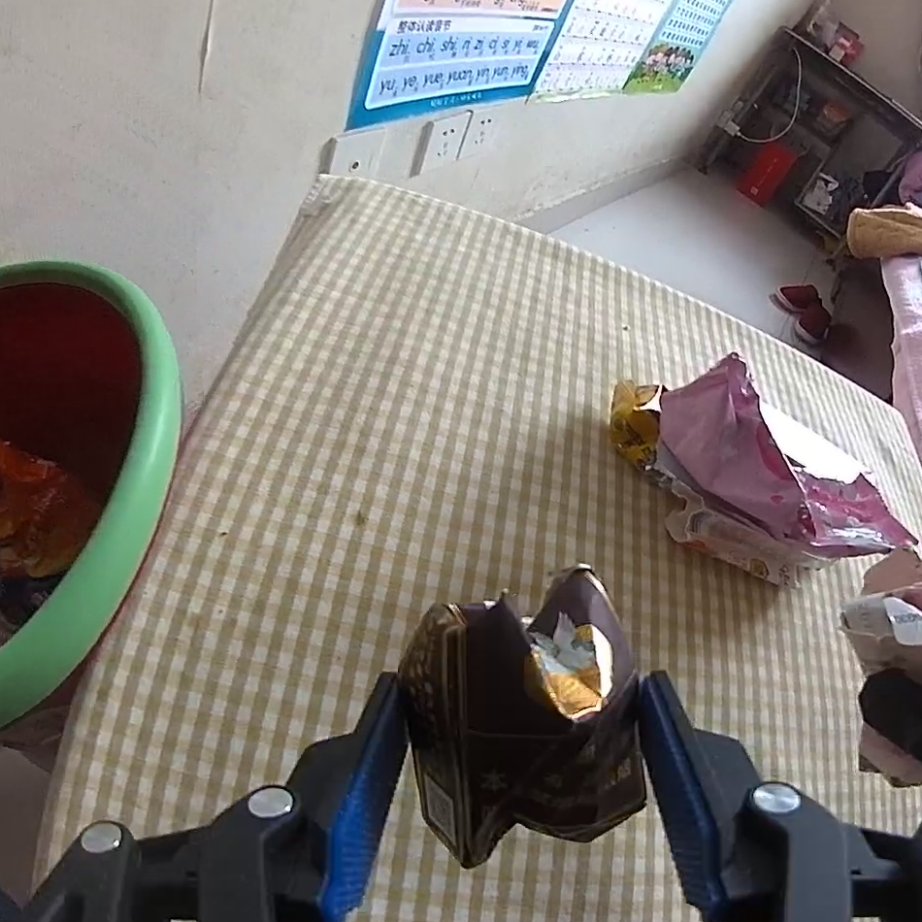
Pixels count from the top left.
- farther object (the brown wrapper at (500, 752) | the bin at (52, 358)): The bin.
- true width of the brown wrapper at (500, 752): 43 millimetres.
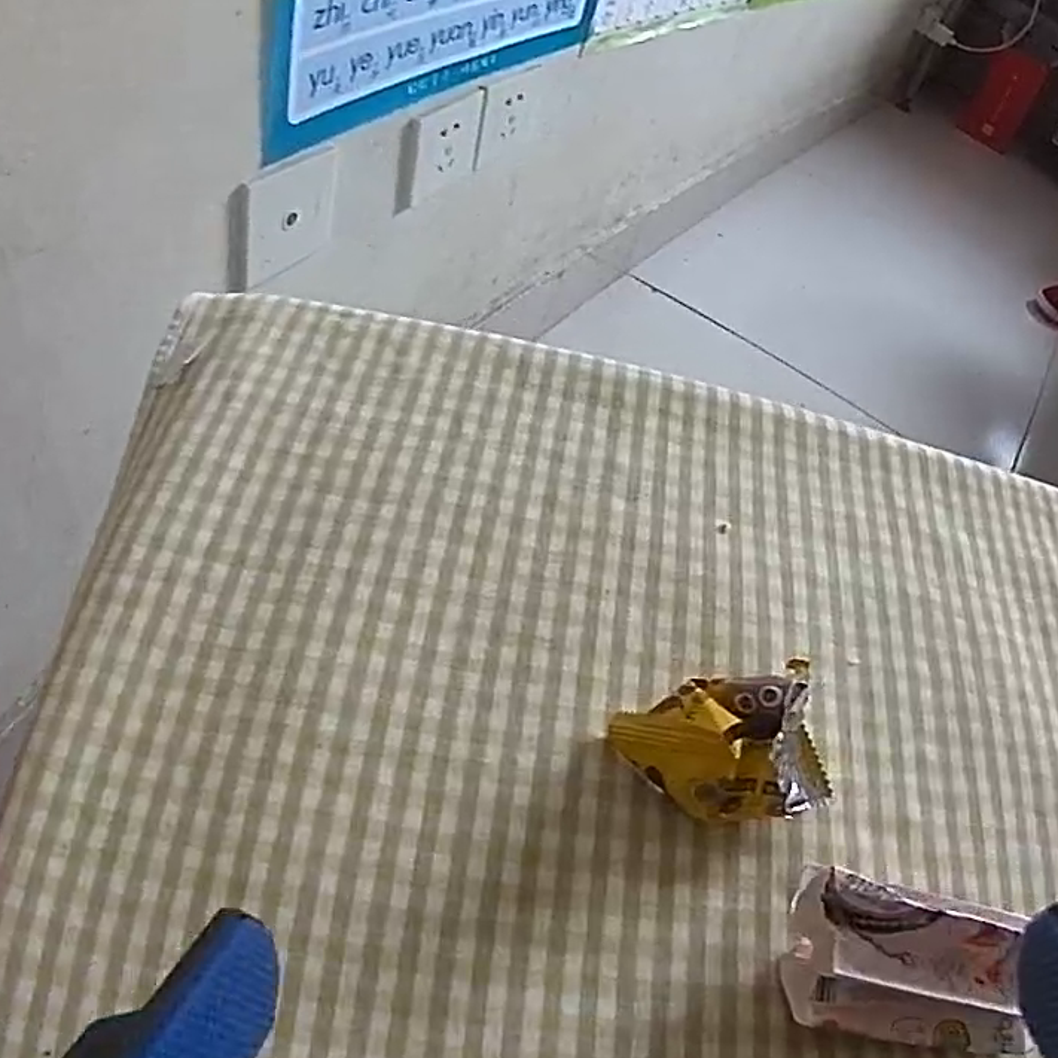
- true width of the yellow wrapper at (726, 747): 56 millimetres.
